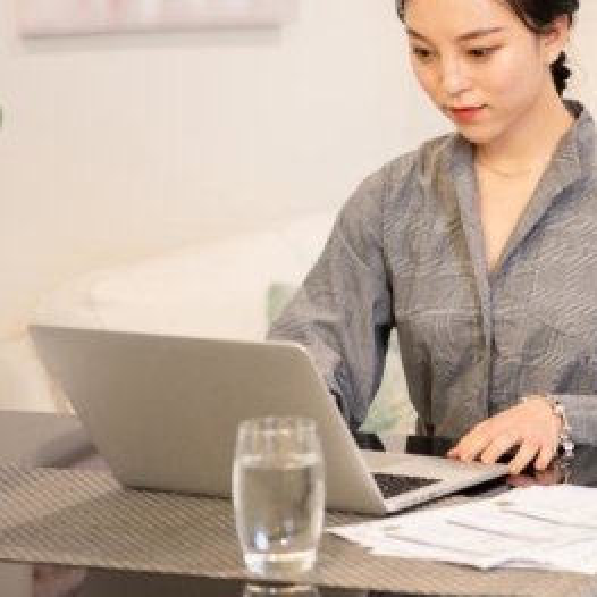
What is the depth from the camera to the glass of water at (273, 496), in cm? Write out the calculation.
Edges: (278, 416), (278, 577)
True span across the view ≈ 11.8 cm
Span in pixels = 577 - 416 = 161 px
Focal length ≈ 2000 px
Distance from the camera = focal length * true span / span in pixels = 2000 * 11.8 / 161 = 146.6 cm
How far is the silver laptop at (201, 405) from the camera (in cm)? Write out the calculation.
Edges: (80, 417), (506, 468)
True span across the view ≈ 35.5 cm
Span in pixels = sqrt((506 - 80)^2 + (468 - 417)^2) = 429 px
Distance from the camera = focal length * true span / span in pixels = 2000 * 35.5 / 429 = 165.5 cm
